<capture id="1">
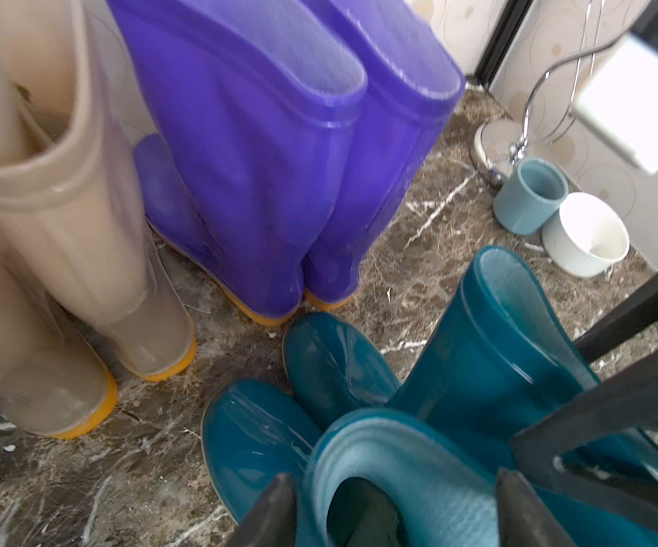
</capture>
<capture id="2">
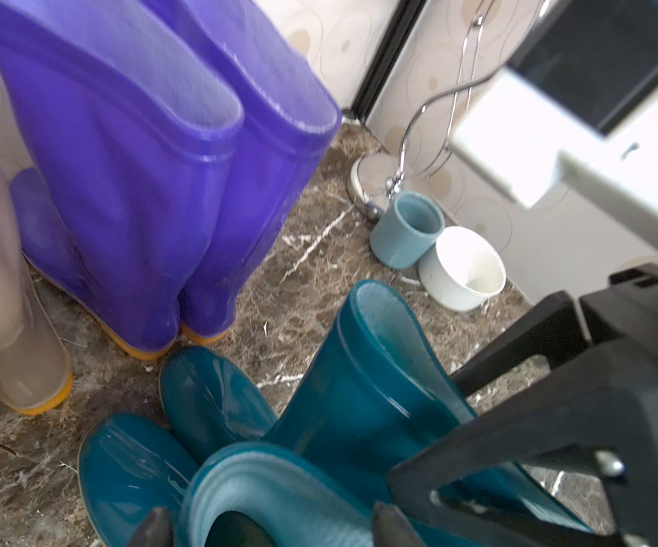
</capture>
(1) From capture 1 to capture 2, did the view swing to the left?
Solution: no
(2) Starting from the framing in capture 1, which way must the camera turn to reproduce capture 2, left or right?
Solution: right
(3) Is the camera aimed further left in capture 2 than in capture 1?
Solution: no
